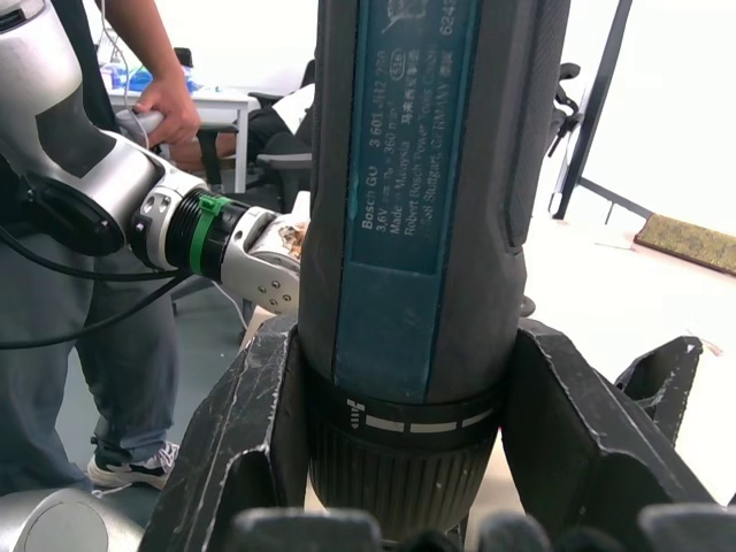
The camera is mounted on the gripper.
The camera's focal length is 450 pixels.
<question>What distance is the spot at pixel (125, 170) from the camera at?</question>
<answer>around 28.4 centimeters</answer>
<question>Estimate the camera's range to the spot at pixel (383, 322).</question>
<answer>around 6.7 centimeters</answer>
<question>How far away does the spot at pixel (37, 142) sit from the point where this was shot?</question>
<answer>around 25.5 centimeters</answer>
<question>Report the depth value at the spot at pixel (43, 515).</question>
<answer>around 30.2 centimeters</answer>
<question>Give the depth of the spot at pixel (362, 209) relative to the camera.</question>
<answer>around 6.4 centimeters</answer>
<question>Depth of the spot at pixel (397, 116) from the viewer?</question>
<answer>around 6.0 centimeters</answer>
<question>Looking at this photo, what's the depth of the spot at pixel (386, 328)?</question>
<answer>around 6.7 centimeters</answer>
